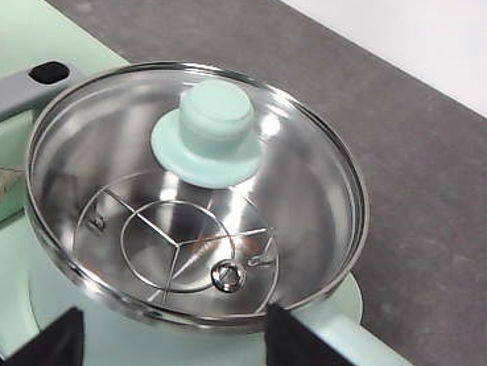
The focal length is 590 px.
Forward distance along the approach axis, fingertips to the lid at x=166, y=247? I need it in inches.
7.2 in.
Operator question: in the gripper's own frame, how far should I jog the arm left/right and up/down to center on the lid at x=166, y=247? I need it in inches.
0.1 in left and 3.0 in down.
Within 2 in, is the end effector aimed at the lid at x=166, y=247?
Nope.
